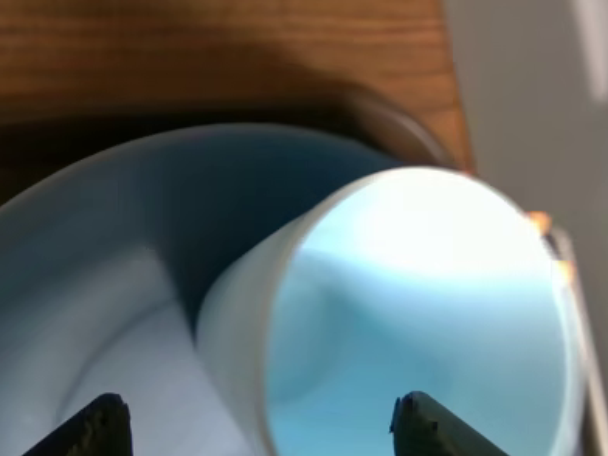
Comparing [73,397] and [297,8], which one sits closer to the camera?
[73,397]

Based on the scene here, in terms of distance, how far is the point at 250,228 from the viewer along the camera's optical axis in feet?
0.525

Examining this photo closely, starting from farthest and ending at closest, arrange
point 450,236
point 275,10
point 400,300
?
point 275,10 → point 400,300 → point 450,236

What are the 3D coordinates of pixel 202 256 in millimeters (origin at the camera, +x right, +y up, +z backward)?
(-33, -9, -159)

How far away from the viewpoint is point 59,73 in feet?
0.519

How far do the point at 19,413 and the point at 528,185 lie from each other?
19.5cm

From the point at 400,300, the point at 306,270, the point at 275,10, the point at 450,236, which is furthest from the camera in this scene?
the point at 275,10

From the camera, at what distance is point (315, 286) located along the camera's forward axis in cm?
17.4

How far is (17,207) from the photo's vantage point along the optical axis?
0.103 metres

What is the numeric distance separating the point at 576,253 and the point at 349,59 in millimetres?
113

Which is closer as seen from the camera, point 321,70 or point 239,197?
point 239,197

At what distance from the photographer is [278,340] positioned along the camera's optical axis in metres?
0.172

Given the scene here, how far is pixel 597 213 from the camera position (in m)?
0.185

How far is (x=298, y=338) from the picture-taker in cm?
17.3

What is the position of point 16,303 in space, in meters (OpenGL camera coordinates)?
(-0.073, -0.019, -0.120)

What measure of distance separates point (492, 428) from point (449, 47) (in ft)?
0.559

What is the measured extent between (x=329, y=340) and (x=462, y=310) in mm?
57

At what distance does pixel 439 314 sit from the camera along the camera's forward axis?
0.136 meters

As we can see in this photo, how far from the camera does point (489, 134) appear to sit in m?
0.219

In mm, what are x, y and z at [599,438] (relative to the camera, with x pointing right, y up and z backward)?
(110, -79, -195)

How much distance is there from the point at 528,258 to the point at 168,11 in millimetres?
142

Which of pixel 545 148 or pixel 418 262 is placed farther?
pixel 545 148

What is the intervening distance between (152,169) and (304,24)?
106mm
